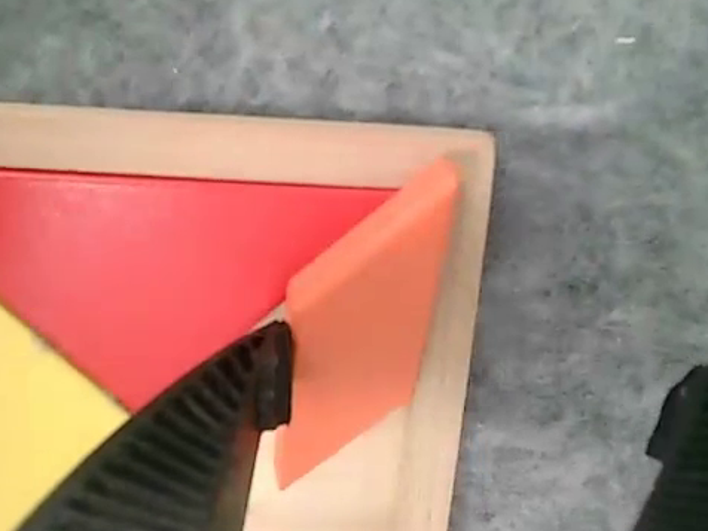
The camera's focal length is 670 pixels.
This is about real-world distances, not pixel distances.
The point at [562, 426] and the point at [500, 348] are 0.9 inches apart.
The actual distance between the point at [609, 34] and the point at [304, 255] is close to 2.6 inches.
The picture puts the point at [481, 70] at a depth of 4.6 inches.
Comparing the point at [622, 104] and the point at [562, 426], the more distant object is the point at [562, 426].
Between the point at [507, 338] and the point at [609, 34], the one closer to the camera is the point at [609, 34].
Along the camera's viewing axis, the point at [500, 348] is 5.4 inches out.
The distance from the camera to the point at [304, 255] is 4.8 inches.
